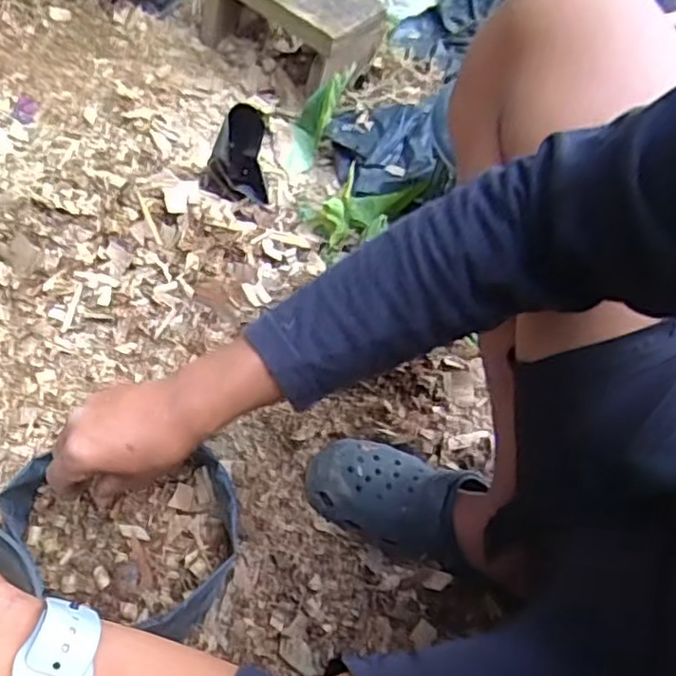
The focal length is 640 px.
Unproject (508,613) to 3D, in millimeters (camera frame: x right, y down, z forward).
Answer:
(160, 275, 654)

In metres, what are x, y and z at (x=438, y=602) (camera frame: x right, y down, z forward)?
(0.092, 0.260, 0.632)

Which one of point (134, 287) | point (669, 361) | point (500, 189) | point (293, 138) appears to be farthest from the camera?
point (293, 138)

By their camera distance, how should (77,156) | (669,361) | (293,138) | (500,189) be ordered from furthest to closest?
(293,138), (77,156), (669,361), (500,189)

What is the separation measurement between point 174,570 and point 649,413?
1.213ft

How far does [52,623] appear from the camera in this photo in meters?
0.203

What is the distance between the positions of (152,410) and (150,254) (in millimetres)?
369

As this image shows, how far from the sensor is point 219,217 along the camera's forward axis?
77.7 centimetres

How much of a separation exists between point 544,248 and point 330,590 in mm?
374

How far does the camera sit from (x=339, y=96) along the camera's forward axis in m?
1.012

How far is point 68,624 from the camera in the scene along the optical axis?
206 mm

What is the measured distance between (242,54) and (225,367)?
83.0 cm

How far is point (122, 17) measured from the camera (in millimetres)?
1107

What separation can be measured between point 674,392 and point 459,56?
757 mm

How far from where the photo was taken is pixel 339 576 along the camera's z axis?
61.6 cm

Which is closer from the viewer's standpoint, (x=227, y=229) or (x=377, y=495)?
(x=377, y=495)

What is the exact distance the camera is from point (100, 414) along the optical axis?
42.6 centimetres

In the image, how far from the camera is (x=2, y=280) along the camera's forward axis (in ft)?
2.314

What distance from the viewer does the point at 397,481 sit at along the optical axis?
66.6 cm

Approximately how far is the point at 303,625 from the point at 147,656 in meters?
0.389

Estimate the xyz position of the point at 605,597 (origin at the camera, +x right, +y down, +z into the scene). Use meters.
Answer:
(0.159, 0.165, 0.429)

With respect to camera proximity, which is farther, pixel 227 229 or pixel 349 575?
pixel 227 229

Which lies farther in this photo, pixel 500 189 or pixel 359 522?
pixel 359 522
